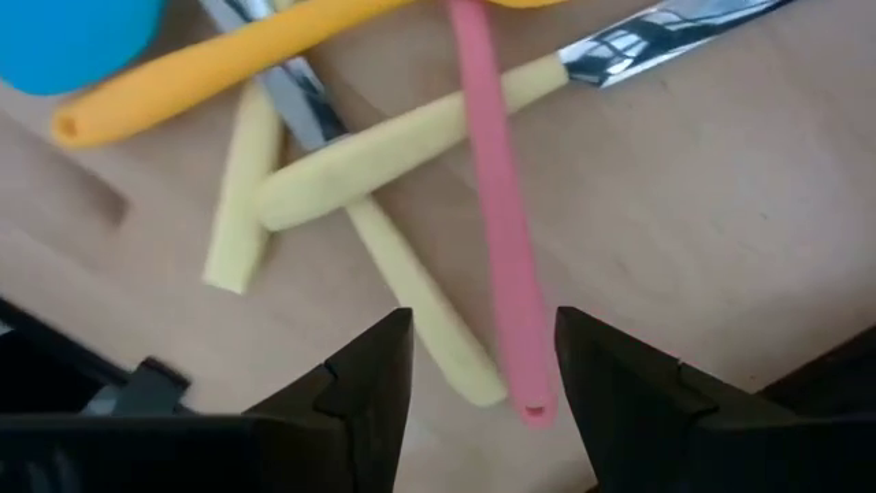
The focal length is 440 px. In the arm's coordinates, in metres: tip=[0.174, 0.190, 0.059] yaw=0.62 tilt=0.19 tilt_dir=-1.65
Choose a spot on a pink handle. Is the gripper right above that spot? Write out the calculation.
Pink handle: at (496, 234)
Spot straight below the gripper: (488, 247)
Gap right in the image ≈ 0.002 m
Gap up in the image ≈ 0.005 m
Image right, in the arm's axes = (cos(yaw), sin(yaw)) = (cos(0.62), sin(0.62)) = (0.814, 0.581)
Image up, in the arm's axes = (-sin(yaw), cos(yaw)) = (-0.581, 0.814)
Move = gap right × image right + gap up × image up = 0.002 × (0.814, 0.581) + 0.005 × (-0.581, 0.814) = (-0.001, 0.005) m
New position = tip + move = (0.174, 0.190) + (-0.001, 0.005) = (0.173, 0.195) m
Length of the move = √((-0.001)² + 0.005²) = 0.005 m
Lined up (within 0.02 m)? 0.005 < 0.02, so yes
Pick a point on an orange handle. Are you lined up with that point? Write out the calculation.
Orange handle: at (205, 62)
Spot straight below the gripper: (488, 247)
Gap right in the image ≈ -0.087 m
Gap up in the image ≈ 0.054 m
Image right, in the arm's axes = (cos(yaw), sin(yaw)) = (cos(0.62), sin(0.62)) = (0.814, 0.581)
Image up, in the arm's axes = (-sin(yaw), cos(yaw)) = (-0.581, 0.814)
Move = gap right × image right + gap up × image up = -0.087 × (0.814, 0.581) + 0.054 × (-0.581, 0.814) = (-0.102, -0.007) m
New position = tip + move = (0.174, 0.190) + (-0.102, -0.007) = (0.072, 0.183) m
Length of the move = √((-0.102)² + (-0.007)²) = 0.102 m
Lined up (within 0.02 m)? 0.102 ≥ 0.02, so no
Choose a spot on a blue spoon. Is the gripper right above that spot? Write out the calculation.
Blue spoon: at (62, 33)
Spot straight below the gripper: (488, 247)
Gap right in the image ≈ -0.129 m
Gap up in the image ≈ 0.062 m
Image right, in the arm's axes = (cos(yaw), sin(yaw)) = (cos(0.62), sin(0.62)) = (0.814, 0.581)
Image up, in the arm's axes = (-sin(yaw), cos(yaw)) = (-0.581, 0.814)
Move = gap right × image right + gap up × image up = -0.129 × (0.814, 0.581) + 0.062 × (-0.581, 0.814) = (-0.141, -0.024) m
New position = tip + move = (0.174, 0.190) + (-0.141, -0.024) = (0.033, 0.166) m
Length of the move = √((-0.141)² + (-0.024)²) = 0.143 m
Lined up (within 0.02 m)? 0.143 ≥ 0.02, so no
